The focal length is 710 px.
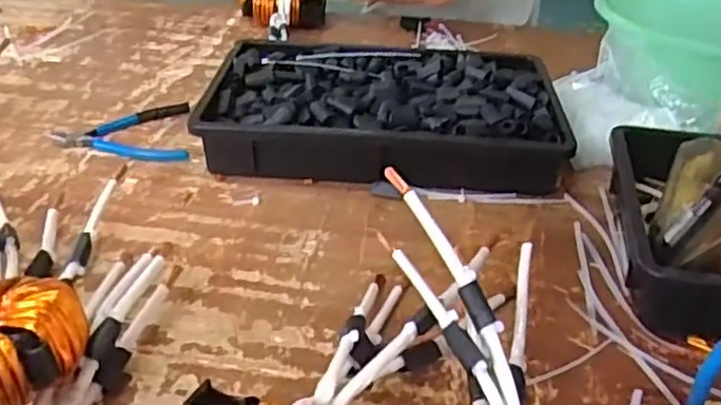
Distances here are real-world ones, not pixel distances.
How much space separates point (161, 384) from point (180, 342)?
0.040 meters

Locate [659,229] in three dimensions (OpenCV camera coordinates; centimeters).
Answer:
(22.7, 2.0, 53.7)

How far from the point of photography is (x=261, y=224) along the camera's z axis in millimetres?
638

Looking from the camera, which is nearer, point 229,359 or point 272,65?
point 229,359

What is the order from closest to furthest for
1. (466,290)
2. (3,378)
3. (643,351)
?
(3,378)
(466,290)
(643,351)

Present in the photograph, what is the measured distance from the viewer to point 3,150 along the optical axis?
72.5 cm

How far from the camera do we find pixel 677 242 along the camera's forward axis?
519mm

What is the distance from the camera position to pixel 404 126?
26.91 inches

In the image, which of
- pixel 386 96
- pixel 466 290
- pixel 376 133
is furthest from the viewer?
pixel 386 96

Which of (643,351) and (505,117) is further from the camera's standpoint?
(505,117)

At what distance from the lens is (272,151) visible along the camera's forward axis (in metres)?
0.676

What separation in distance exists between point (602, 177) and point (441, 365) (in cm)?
31.6

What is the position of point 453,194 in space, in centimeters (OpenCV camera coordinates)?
(9.0, -0.8, 68.5)

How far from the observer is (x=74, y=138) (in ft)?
2.420

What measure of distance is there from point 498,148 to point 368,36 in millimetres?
445

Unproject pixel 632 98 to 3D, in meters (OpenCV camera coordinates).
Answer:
(0.303, -0.115, 0.787)

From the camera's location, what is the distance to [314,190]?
68.9 cm

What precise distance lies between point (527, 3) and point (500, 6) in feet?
0.152

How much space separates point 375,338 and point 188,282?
6.37 inches

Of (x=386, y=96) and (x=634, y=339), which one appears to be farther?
(x=386, y=96)

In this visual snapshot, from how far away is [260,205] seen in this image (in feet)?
2.173

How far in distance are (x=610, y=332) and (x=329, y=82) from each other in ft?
1.327

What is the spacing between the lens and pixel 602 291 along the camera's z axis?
22.58 inches
